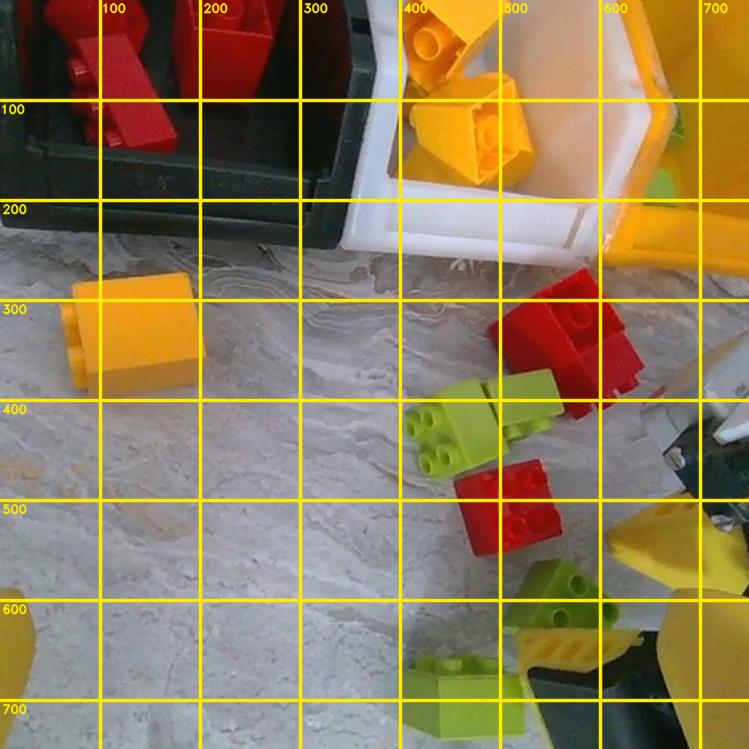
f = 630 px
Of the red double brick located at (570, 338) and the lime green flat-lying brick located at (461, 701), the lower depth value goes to the lime green flat-lying brick.
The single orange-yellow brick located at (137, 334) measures 46 mm across.
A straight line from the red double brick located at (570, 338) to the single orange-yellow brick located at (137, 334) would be 174 mm long.
